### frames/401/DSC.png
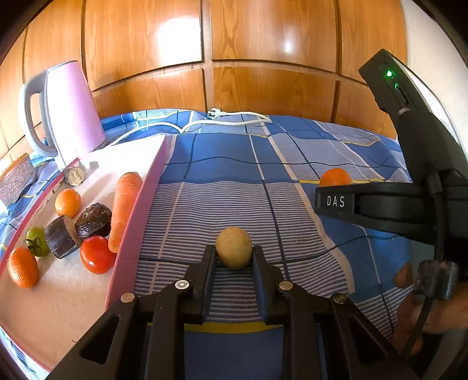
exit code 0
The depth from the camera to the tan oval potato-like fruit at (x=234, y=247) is 10.9 centimetres.
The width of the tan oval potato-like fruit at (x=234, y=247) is 2.4 centimetres.
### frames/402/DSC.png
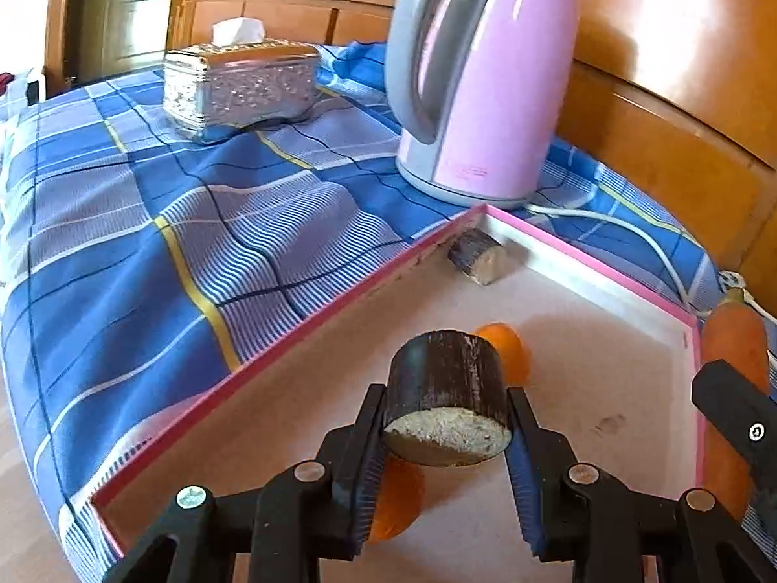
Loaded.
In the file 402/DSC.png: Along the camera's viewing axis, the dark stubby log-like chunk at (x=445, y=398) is 9.3 centimetres out.
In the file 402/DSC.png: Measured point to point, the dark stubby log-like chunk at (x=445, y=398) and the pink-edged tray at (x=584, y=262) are 21.7 centimetres apart.
